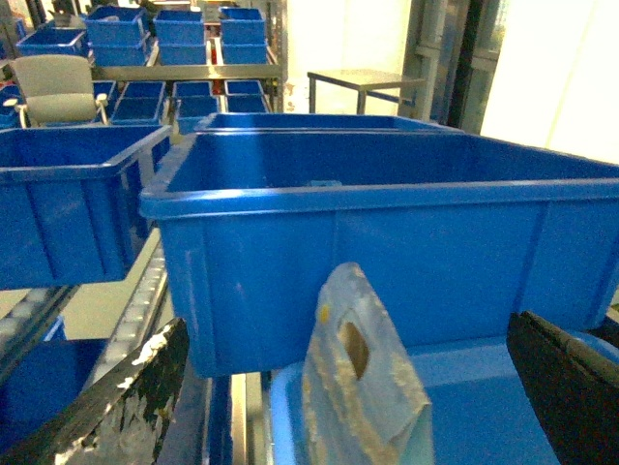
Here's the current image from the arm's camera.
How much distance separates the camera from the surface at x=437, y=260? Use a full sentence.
From the viewpoint of this photo, the surface at x=437, y=260 is 0.341 m away.

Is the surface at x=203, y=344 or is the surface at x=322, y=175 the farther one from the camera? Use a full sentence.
Of the surface at x=203, y=344 and the surface at x=322, y=175, the more distant from the viewpoint is the surface at x=322, y=175.

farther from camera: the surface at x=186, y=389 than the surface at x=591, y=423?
yes

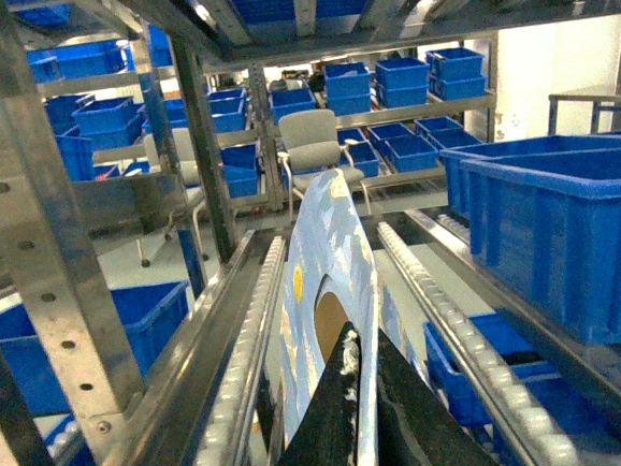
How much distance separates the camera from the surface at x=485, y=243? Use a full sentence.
From the viewpoint of this photo, the surface at x=485, y=243 is 0.680 m away.

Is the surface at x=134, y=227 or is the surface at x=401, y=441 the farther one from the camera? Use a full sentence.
Of the surface at x=134, y=227 and the surface at x=401, y=441, the more distant from the viewpoint is the surface at x=134, y=227.

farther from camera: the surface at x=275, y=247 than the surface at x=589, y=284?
yes

